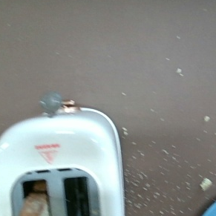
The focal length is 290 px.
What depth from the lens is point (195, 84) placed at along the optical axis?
17.43 inches

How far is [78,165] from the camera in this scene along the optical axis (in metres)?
0.287

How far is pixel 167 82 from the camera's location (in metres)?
0.443

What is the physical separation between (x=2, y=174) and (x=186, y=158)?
0.279 m

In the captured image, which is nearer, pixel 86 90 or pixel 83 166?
pixel 83 166

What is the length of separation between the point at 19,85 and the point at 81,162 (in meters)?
0.211

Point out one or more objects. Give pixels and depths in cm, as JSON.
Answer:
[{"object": "toaster", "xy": [62, 151], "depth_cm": 28.5}]

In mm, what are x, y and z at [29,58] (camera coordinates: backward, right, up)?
(-445, -118, 74)

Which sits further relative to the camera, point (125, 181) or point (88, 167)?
point (125, 181)

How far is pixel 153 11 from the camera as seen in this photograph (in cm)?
44.0

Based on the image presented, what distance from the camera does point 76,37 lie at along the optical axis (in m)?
0.443

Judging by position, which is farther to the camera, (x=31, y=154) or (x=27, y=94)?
(x=27, y=94)

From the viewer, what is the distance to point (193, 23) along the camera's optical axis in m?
0.440

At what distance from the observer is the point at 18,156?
284 mm

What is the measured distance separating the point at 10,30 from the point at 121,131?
22.5 centimetres

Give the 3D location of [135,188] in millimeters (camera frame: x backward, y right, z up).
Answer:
(-449, 44, -127)

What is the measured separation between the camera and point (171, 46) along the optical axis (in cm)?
44.1

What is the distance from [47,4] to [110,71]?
13.6 centimetres
